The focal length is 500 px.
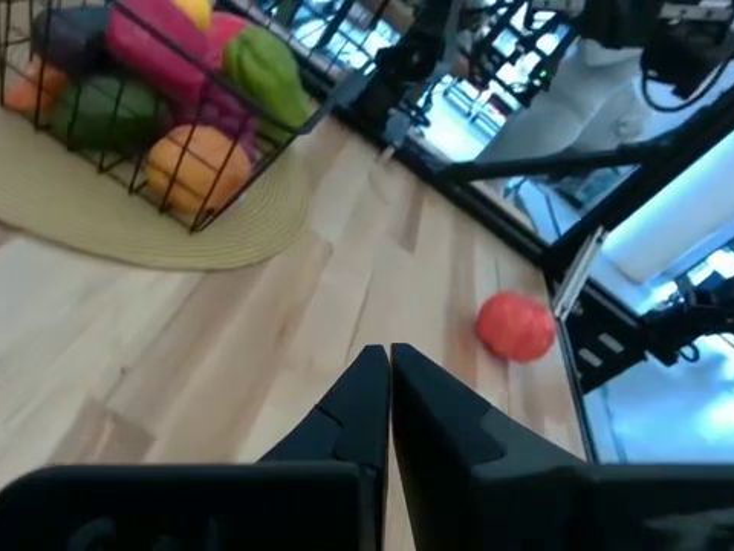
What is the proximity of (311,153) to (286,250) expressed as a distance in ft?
0.64

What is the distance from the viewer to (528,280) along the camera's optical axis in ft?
2.38

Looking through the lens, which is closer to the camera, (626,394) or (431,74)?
(431,74)

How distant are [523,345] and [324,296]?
0.21 meters

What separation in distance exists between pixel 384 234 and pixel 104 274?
31.7cm

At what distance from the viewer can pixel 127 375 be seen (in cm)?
26.4

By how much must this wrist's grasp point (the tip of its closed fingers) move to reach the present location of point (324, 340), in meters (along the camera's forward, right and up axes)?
(0.271, -0.037, -0.030)

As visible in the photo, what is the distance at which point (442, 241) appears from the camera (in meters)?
0.64

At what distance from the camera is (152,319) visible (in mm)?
298

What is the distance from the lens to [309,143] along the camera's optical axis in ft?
1.96

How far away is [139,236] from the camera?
1.088 feet

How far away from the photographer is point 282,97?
17.43 inches

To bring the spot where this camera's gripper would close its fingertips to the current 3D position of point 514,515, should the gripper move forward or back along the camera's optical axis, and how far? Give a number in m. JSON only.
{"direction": "back", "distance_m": 0.063}

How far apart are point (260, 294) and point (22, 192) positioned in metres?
0.17

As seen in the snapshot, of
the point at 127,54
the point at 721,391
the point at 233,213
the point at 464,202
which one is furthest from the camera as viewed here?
the point at 721,391

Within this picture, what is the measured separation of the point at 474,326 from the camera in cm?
53.9

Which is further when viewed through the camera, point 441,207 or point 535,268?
point 535,268

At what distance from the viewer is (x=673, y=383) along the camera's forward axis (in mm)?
2867

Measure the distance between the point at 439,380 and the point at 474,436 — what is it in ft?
0.07

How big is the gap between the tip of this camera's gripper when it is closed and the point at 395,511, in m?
0.24

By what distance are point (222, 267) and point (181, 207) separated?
5.4 cm

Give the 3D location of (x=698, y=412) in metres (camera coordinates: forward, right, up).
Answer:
(2.806, 1.827, -0.758)

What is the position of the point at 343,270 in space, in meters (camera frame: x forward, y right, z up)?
(0.459, -0.023, 0.005)

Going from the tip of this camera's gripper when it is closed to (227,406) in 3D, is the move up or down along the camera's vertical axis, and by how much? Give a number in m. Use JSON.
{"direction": "down", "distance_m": 0.058}

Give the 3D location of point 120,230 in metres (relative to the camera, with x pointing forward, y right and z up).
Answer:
(0.325, -0.167, 0.031)

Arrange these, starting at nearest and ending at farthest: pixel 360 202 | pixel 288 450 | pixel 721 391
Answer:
pixel 288 450 < pixel 360 202 < pixel 721 391

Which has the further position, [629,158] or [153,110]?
[629,158]
